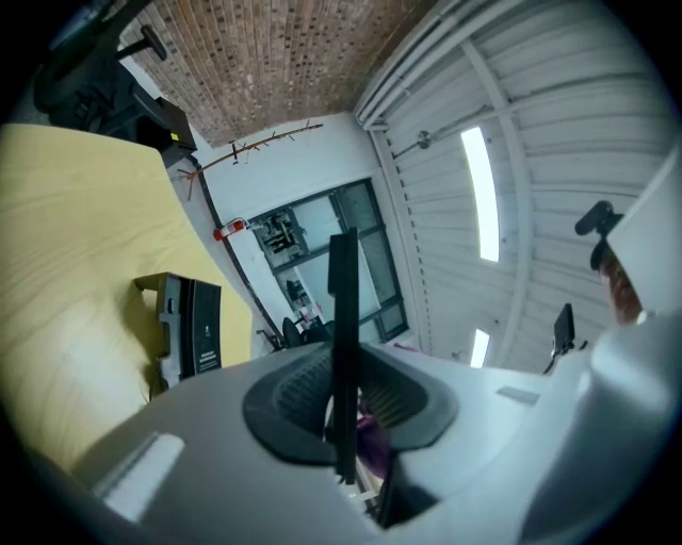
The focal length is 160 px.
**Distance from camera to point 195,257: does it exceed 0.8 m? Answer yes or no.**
no

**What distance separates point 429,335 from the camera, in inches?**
131.5

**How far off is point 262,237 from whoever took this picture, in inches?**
92.9

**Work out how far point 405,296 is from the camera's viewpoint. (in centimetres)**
324.7

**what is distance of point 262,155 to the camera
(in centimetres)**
182.3

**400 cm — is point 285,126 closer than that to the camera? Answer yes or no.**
yes

